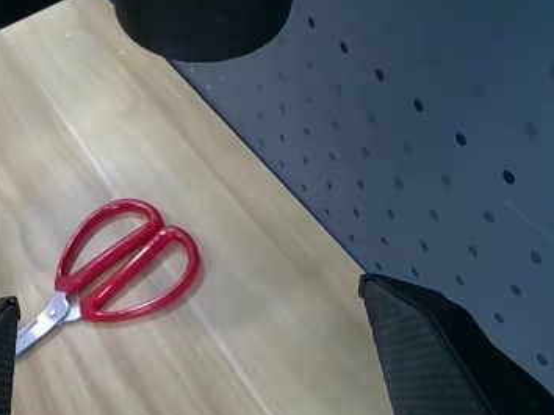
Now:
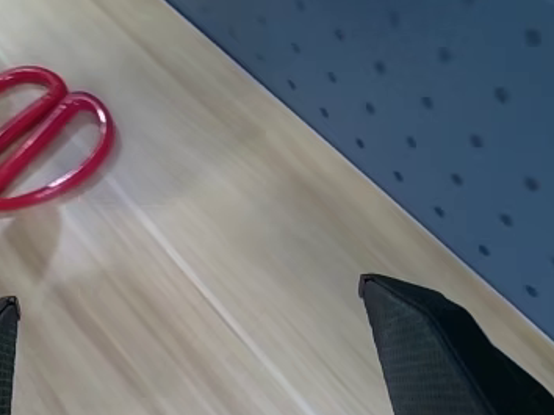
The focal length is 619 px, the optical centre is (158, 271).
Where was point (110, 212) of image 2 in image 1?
[191, 332]
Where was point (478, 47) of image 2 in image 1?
[494, 252]
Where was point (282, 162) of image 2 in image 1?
[339, 301]
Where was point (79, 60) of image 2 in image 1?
[173, 195]
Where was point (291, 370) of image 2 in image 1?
out of view
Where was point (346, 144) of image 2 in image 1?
hidden
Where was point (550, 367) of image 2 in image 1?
out of view
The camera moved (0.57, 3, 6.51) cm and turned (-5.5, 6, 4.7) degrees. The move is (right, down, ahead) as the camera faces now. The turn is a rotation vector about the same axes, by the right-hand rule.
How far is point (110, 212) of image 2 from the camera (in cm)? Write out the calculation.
Same point in image 1: (191, 332)
Lens distortion: small
Without the rotation = (191, 332) rotated by (5.5, -6, -4.7) degrees = (129, 272)
Shift in y = 272 - 212 = 60 px
Pixels from centre = 272 - 271 = 1 px
Depth = (focal length · move down - pixels from centre · move ahead) / shift = (619 · 3 - 1 · 6.51) / 60 = (1857 - 6.51) / 60 = 1850.49 / 60 = 30.8 cm
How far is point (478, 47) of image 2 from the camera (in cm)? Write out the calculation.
Same point in image 1: (494, 252)
Lens distortion: small
Without the rotation = (494, 252) rotated by (5.5, -6, -4.7) degrees = (412, 171)
Shift in y = 171 - 47 = 124 px
Pixels from centre = 171 - 271 = -100 px
Depth = (focal length · move down - pixels from centre · move ahead) / shift = (619 · 3 - (-100) · 6.51) / 124 = (1857 - (-651)) / 124 = 2508 / 124 = 20.2 cm
